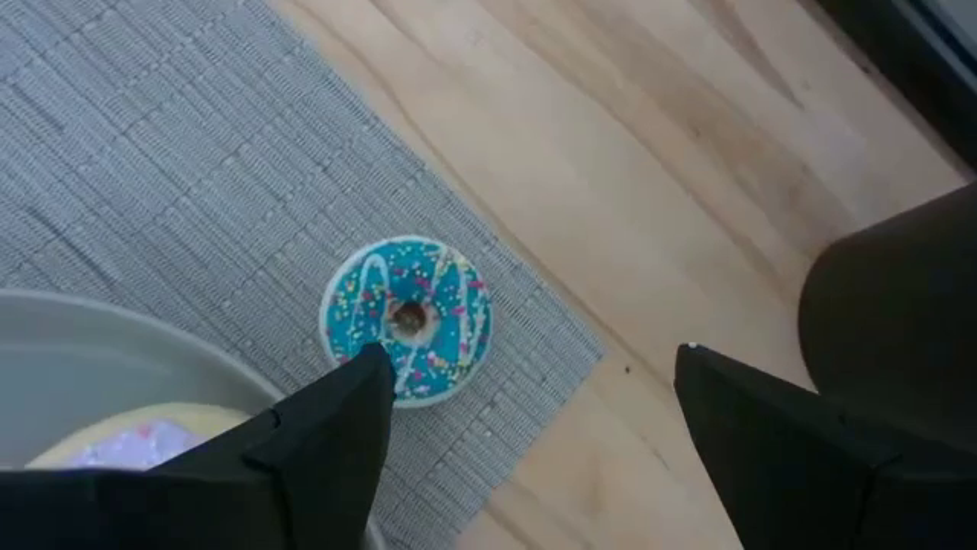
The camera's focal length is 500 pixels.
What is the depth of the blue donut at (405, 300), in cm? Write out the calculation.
Physical size ≈ 4.7 cm
Opposite edges: (338, 269), (478, 363)
Apparent size = √((478 − 338)² + (363 − 269)²) = 169 px
Distance from the camera = focal length × physical size / apparent size = 500 × 4.7 / 169 = 13.9 cm
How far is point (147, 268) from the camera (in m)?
0.14
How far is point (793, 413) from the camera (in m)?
0.07
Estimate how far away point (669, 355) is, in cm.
17.7
